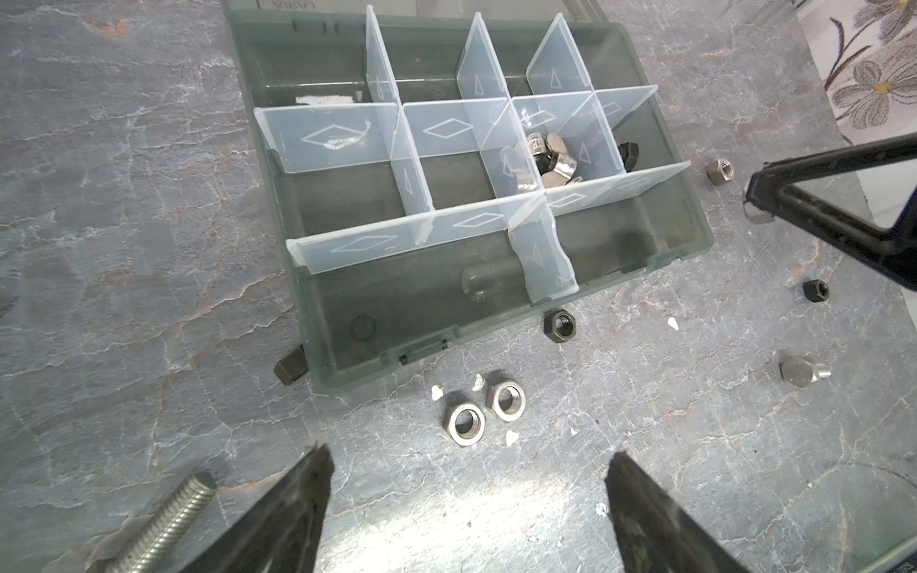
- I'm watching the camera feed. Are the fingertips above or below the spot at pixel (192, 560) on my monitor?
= above
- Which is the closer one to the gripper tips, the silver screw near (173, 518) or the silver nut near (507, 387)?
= silver nut
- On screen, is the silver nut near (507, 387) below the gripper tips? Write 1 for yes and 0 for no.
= 0
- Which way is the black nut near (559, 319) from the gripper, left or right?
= right
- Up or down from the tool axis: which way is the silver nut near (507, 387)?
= down
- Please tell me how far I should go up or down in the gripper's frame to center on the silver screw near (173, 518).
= 6.8 centimetres down
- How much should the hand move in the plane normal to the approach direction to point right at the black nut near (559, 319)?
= 7.1 centimetres right / 4.5 centimetres down
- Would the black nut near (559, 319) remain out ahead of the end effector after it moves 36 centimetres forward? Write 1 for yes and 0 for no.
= 0
